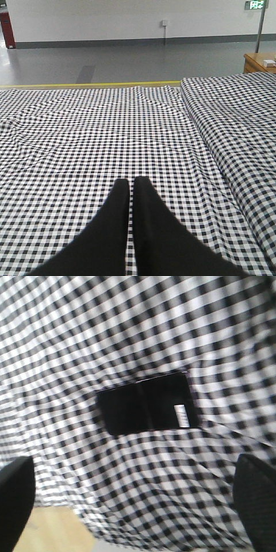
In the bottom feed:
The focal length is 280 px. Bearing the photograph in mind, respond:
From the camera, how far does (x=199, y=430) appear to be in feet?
1.181

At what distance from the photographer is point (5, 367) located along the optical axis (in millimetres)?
492

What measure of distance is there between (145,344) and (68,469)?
0.796 ft

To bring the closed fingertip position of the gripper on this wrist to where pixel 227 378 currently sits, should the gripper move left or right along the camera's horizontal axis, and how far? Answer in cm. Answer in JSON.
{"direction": "right", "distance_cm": 9.9}

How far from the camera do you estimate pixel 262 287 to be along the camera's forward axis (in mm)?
275

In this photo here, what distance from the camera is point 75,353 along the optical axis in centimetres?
40.6

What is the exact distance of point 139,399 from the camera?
40.2 centimetres

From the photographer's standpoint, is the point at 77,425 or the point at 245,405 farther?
the point at 77,425

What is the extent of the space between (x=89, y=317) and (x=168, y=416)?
166 mm

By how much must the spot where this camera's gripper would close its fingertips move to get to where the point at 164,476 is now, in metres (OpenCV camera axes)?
(0.037, 0.060, 0.273)

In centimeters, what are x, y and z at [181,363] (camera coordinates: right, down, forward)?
(5.3, -6.0, 34.0)

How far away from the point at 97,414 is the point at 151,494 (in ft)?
0.483

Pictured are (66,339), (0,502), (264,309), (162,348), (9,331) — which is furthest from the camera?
(9,331)

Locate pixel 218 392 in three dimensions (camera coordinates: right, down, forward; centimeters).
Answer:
(9.2, -2.5, 32.7)

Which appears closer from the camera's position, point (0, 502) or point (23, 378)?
point (0, 502)

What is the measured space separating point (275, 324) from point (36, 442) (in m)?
0.411

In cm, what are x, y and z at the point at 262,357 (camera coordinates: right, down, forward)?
(13.0, -5.9, 29.8)

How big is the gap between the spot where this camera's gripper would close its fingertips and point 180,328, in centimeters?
23.4

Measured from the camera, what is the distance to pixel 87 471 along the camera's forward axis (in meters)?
0.446

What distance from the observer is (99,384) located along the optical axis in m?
0.433

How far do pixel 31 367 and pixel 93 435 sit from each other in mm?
148

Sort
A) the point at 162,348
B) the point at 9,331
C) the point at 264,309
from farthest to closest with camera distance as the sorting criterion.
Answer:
the point at 9,331, the point at 162,348, the point at 264,309

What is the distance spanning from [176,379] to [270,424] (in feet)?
0.386

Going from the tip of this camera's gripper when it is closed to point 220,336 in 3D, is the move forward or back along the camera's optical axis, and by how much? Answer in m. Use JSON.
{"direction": "forward", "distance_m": 0.181}

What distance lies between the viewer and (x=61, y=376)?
1.431 feet

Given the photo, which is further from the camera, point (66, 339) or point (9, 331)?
point (9, 331)

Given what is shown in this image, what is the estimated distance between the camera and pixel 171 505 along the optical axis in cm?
40.7
